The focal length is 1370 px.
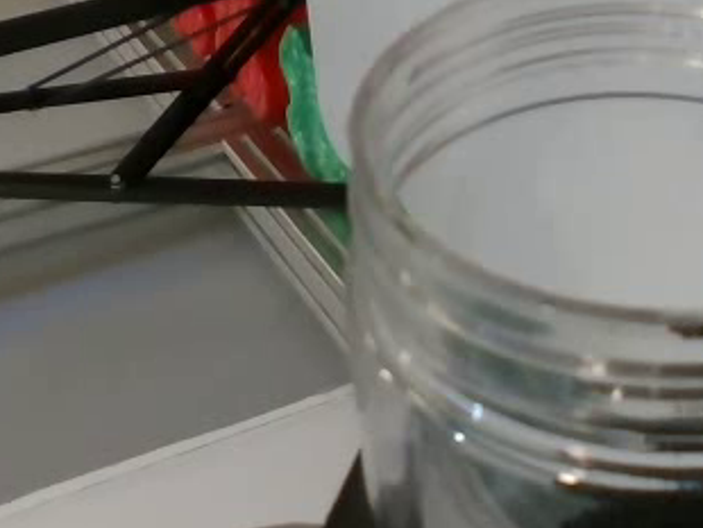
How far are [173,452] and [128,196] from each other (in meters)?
0.189

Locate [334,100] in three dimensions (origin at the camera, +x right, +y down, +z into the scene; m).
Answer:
(-0.009, -0.091, 0.756)

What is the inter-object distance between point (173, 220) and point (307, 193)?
33.7cm

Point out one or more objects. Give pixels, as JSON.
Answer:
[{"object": "clear plastic jar", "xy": [667, 363]}]

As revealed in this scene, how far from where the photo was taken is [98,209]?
1.080 m

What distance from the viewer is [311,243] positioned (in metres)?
0.944

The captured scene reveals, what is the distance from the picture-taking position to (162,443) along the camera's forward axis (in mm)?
881

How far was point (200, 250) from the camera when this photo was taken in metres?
1.067

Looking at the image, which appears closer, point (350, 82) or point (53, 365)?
point (350, 82)

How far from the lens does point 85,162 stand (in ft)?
3.586

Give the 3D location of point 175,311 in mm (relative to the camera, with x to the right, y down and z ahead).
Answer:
(-129, 35, 1003)

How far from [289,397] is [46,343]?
0.638 feet

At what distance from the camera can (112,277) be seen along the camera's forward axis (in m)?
1.046

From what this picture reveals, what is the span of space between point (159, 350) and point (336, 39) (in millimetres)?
327

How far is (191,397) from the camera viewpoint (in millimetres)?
918

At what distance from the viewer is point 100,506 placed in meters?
0.834
